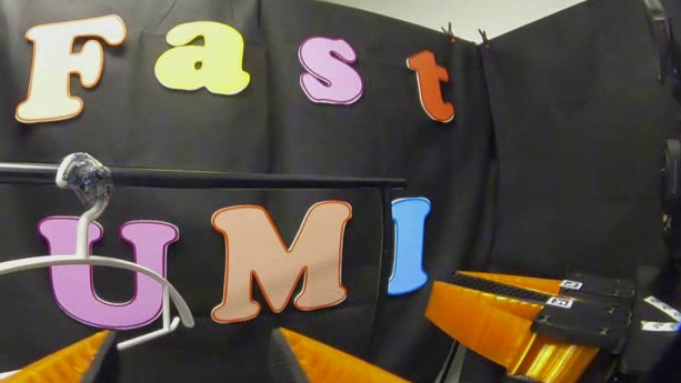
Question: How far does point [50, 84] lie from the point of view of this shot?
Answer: approximately 57.9 cm

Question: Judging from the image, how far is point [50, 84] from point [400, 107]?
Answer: approximately 91.7 cm

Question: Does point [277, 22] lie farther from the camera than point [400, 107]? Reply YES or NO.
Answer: NO

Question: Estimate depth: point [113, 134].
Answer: approximately 62.7 cm

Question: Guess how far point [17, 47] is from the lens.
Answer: approximately 55.2 cm

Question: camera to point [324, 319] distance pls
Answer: approximately 77.9 cm

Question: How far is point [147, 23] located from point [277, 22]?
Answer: approximately 34.7 cm

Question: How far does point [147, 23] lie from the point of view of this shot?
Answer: approximately 71.0 cm

